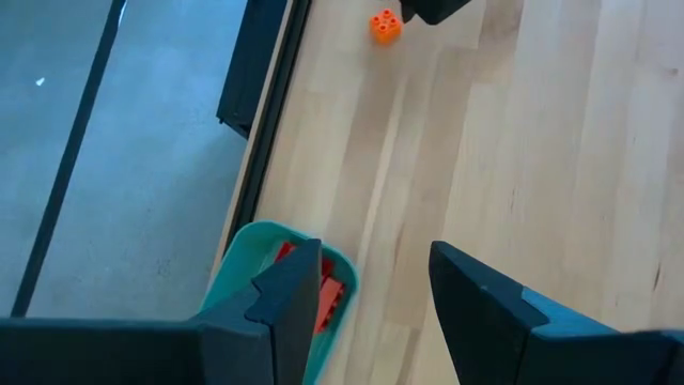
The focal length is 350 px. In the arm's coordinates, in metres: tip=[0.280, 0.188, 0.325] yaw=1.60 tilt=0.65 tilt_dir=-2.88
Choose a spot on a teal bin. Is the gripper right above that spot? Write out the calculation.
Teal bin: pixel (260, 239)
Where the gripper would land: (401, 286)
Offset right in the picture ~ -0.161 m
Offset up in the picture ~ 0.054 m
Picture right, in the arm's axes = (cos(yaw), sin(yaw)) = (cos(1.60), sin(1.60)) = (-0.029, 1.000)
Picture up, in the arm's axes = (-sin(yaw), cos(yaw)) = (-1.000, -0.029)
Move = offset right * picture right + offset up * picture up = -0.161 * (-0.029, 1.000) + 0.054 * (-1.000, -0.029) = (-0.049, -0.163) m
New position = tip + move = (0.280, 0.188) + (-0.049, -0.163) = (0.231, 0.025) m
Distance to move = sqrt((-0.049)**2 + (-0.163)**2) = 0.170 m
Lined up (within 0.02 m)? 0.170 >= 0.02, so no
